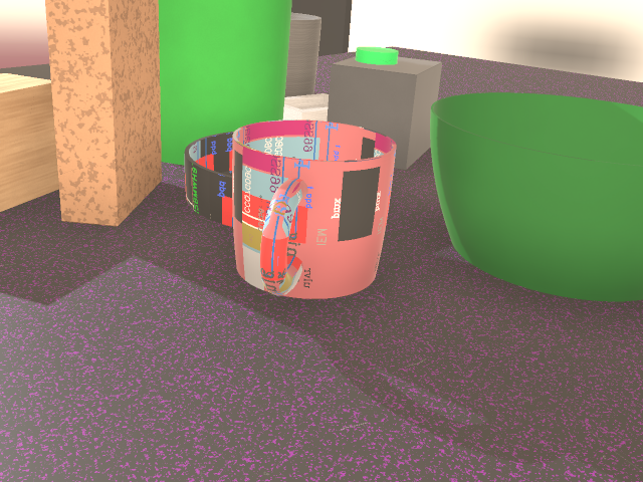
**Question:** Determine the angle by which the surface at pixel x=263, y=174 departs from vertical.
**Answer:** 0°

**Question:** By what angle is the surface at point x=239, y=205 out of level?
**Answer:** 88°

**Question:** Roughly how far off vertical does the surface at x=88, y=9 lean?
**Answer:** 0°

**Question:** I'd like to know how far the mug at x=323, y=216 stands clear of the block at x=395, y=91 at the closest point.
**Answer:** 15.5 cm

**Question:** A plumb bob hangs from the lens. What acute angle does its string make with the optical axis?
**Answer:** 68°

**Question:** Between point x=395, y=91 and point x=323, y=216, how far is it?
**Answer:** 22.6 cm

